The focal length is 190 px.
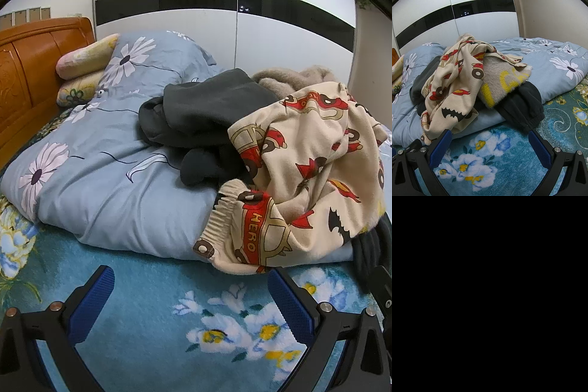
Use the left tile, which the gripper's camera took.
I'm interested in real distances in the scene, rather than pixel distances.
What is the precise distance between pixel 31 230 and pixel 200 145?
33.5cm

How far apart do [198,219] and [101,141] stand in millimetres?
216

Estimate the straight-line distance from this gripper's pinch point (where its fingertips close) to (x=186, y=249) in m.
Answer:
0.071

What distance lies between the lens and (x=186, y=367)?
130 millimetres

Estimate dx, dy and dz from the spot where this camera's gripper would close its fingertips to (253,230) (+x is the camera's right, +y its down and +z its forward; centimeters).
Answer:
(5.0, -1.9, 0.8)

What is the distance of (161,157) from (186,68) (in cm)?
45.2

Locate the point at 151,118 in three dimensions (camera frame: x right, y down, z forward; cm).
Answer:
(-7.8, -13.8, 29.9)

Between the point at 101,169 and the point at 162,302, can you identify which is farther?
the point at 101,169

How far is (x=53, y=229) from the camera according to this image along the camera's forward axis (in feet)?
0.791

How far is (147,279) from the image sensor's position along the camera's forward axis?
0.201m

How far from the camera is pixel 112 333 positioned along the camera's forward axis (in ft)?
0.489

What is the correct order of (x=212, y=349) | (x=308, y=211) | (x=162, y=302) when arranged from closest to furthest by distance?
1. (x=308, y=211)
2. (x=212, y=349)
3. (x=162, y=302)

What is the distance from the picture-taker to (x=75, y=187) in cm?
21.5

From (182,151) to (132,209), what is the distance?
0.401 ft

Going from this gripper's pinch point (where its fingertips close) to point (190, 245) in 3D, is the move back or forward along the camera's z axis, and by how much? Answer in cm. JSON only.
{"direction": "forward", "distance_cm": 6.9}

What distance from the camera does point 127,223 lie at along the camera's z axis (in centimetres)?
19.9

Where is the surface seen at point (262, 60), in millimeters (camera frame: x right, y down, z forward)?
(508, -1046, 1057)

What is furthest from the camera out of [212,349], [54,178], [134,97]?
[134,97]

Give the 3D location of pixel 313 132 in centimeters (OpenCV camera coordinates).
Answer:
(10.7, -6.1, 13.8)

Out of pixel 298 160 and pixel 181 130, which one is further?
pixel 181 130

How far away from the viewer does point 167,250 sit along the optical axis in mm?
199

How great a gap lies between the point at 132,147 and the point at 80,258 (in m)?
0.195

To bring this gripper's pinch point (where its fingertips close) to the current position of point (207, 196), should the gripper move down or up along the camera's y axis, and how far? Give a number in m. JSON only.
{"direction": "up", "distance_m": 0.045}

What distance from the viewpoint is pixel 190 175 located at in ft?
0.747

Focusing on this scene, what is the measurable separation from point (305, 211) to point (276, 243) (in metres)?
0.046

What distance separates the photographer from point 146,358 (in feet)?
0.443

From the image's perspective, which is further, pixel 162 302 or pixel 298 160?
pixel 162 302
